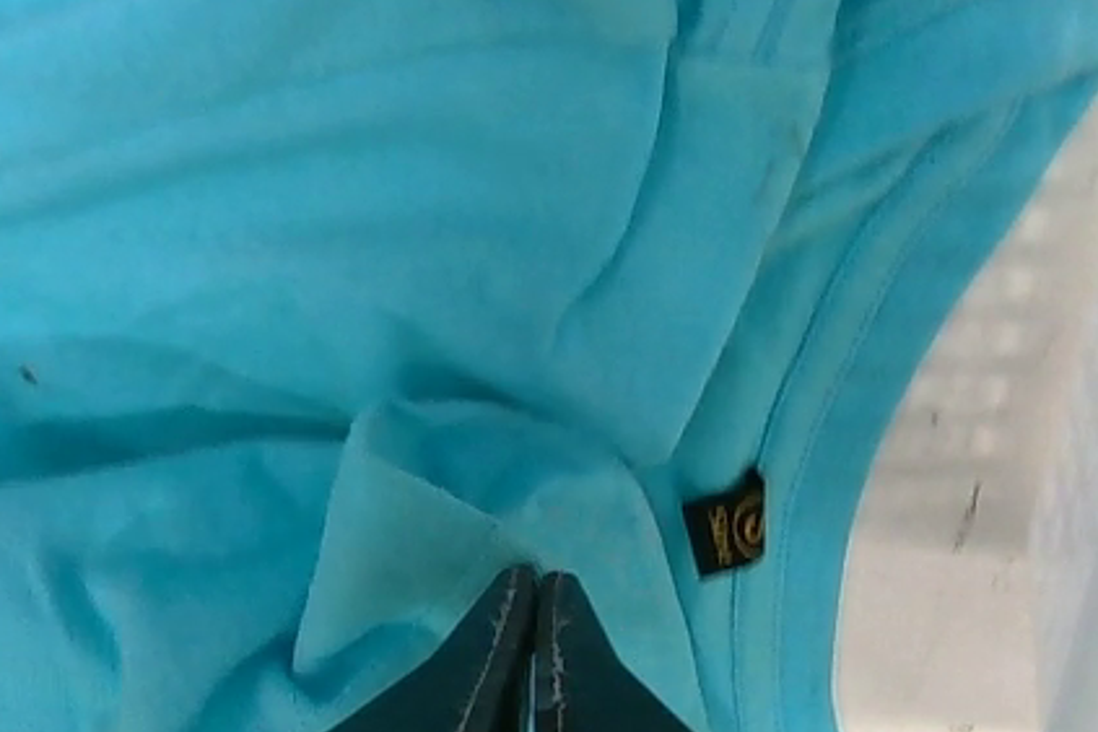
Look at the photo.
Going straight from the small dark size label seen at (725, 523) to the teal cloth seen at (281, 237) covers 0.095 m.
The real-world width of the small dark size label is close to 0.015 m.
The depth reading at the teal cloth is 0.175 m.
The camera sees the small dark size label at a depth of 0.194 m.
